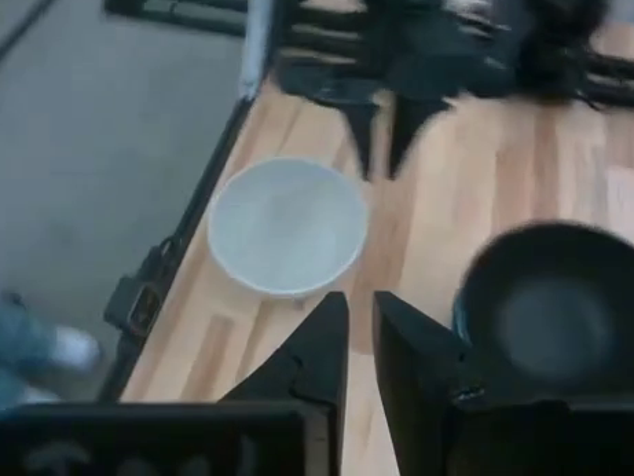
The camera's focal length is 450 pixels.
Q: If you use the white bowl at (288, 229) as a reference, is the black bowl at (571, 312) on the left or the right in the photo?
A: right
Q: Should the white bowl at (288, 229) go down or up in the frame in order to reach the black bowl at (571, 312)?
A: down
